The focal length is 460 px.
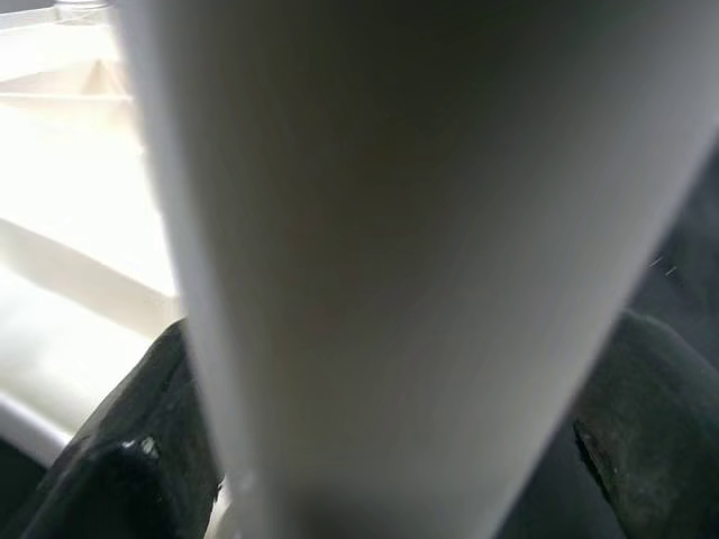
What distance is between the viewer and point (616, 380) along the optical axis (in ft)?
0.218

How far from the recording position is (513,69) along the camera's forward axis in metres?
0.079

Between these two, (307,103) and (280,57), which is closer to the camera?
(280,57)

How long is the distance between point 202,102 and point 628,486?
82 millimetres

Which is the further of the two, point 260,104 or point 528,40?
point 528,40

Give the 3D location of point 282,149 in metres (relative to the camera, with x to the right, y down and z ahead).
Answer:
(-0.013, -0.019, 0.077)

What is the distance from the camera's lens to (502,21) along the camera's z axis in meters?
0.064

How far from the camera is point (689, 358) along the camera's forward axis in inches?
2.58

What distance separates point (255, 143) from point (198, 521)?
2.26 inches

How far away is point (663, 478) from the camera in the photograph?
6.5cm

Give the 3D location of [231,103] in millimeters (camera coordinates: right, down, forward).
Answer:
(-14, -17, 49)

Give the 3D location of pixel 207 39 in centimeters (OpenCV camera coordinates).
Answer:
(-1.7, -2.4, 4.9)

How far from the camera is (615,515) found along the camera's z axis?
0.258 ft

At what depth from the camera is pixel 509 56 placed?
7.7 centimetres

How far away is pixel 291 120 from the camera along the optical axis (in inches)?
2.96

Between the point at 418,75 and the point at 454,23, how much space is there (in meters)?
0.014

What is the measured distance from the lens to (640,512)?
0.222ft
